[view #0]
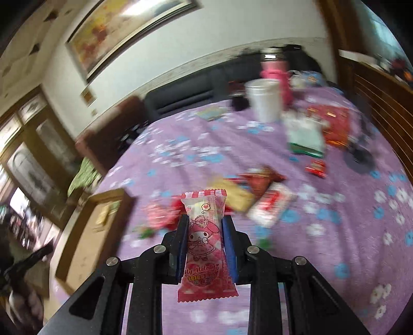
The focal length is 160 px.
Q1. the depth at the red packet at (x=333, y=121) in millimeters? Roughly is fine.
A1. I'd estimate 259 millimeters.

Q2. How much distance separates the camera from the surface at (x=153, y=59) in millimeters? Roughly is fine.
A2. 1350 millimeters, roughly.

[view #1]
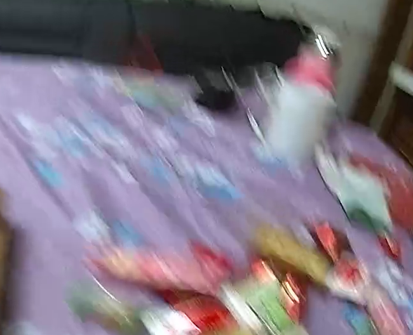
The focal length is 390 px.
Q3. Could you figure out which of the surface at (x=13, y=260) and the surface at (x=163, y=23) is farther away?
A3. Looks like the surface at (x=163, y=23).

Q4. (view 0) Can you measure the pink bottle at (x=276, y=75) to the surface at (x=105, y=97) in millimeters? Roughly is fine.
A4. Approximately 2385 millimeters.

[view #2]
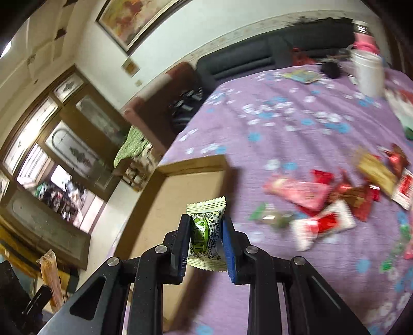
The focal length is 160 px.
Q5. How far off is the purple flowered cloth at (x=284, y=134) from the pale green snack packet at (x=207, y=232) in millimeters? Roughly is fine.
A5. Best guess: 256 millimeters.

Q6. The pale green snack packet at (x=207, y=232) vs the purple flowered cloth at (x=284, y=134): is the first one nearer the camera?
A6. yes

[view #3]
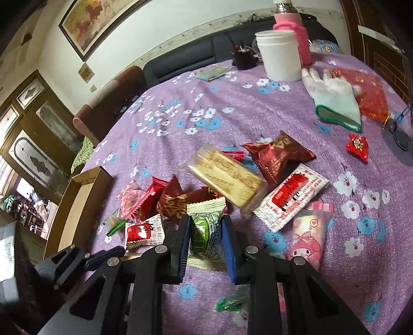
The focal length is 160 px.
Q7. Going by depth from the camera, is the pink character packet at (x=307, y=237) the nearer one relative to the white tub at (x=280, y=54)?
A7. yes

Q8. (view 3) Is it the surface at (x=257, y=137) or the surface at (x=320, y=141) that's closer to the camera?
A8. The surface at (x=320, y=141) is closest.

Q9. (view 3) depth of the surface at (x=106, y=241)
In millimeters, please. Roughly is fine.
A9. The camera is 203 millimeters from the surface at (x=106, y=241).

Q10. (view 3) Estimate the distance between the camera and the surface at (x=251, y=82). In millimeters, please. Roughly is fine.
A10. 279 millimeters from the camera.

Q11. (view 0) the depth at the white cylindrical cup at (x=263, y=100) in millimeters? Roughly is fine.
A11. I'd say 337 millimeters.

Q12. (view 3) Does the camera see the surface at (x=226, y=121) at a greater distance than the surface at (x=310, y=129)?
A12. yes

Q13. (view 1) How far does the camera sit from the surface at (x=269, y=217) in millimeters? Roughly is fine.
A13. Approximately 411 millimeters.

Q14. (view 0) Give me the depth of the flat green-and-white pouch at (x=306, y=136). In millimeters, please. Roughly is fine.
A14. It's roughly 262 millimeters from the lens.

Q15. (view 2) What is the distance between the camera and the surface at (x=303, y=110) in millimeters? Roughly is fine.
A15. 275 millimeters from the camera.

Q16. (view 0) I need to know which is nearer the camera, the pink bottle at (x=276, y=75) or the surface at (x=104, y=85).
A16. The pink bottle at (x=276, y=75).

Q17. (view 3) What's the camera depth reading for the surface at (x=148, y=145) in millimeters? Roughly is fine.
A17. 295 millimeters, roughly.

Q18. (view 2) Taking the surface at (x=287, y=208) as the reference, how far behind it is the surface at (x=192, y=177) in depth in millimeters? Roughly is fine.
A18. Something like 147 millimeters.

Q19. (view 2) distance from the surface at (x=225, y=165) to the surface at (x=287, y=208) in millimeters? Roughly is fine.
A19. About 123 millimeters.

